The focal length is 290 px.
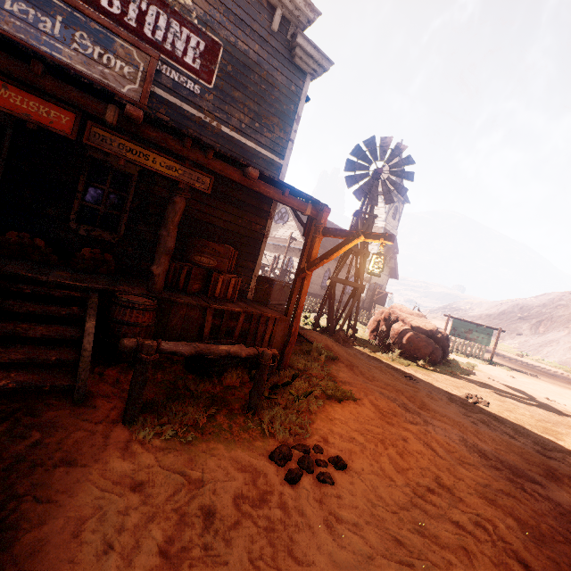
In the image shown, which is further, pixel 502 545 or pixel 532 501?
pixel 532 501

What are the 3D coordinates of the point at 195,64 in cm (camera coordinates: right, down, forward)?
(-203, -500, 647)

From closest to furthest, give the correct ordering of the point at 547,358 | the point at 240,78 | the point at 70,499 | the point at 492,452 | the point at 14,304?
the point at 70,499
the point at 14,304
the point at 492,452
the point at 240,78
the point at 547,358

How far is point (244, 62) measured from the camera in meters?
7.07

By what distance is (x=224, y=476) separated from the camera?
2676mm

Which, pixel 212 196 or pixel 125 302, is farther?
pixel 212 196

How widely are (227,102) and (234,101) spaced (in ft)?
0.68

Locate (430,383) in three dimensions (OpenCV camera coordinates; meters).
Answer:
(4.37, 2.94, 8.60)

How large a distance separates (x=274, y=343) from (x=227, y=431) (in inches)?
137

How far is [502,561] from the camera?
2.59 meters

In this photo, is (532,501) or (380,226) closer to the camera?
(532,501)

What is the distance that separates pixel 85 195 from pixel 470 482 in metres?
8.21

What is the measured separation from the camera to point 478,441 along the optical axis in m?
5.16

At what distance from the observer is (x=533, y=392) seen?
12.0 metres

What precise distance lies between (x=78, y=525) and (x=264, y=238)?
7.05 meters

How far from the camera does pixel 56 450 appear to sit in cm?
247

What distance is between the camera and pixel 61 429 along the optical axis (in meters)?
2.71

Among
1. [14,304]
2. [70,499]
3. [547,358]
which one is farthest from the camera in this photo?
[547,358]

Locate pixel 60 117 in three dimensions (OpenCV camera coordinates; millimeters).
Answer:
(-3073, -2294, 3895)

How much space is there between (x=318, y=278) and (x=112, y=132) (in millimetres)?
26503

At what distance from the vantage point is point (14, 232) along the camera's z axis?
16.0ft

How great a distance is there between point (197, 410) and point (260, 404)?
1030 millimetres

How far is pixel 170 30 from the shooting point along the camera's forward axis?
607cm
